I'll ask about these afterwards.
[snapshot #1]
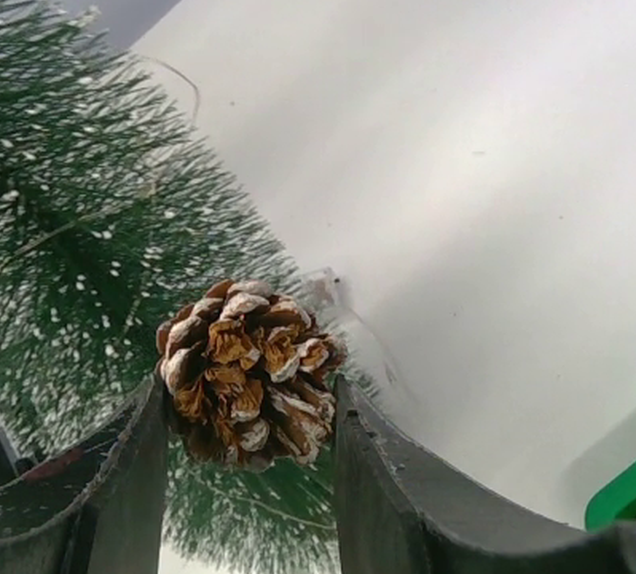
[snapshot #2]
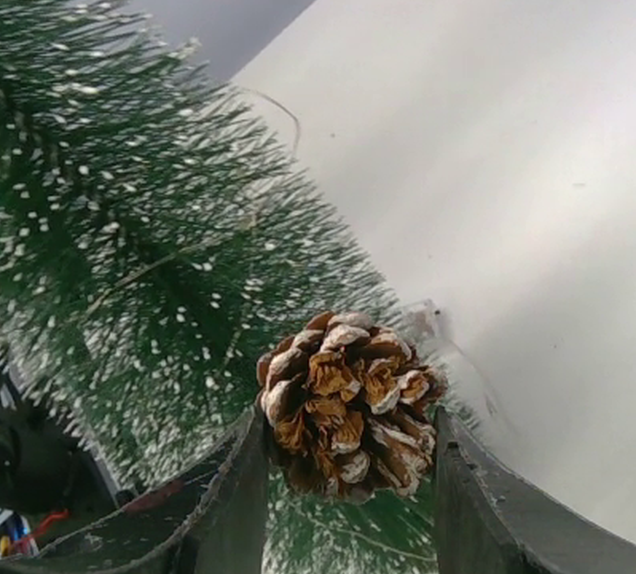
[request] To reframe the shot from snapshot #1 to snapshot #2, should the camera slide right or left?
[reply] left
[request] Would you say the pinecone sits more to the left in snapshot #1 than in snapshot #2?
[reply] yes
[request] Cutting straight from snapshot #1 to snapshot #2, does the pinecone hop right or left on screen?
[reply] right
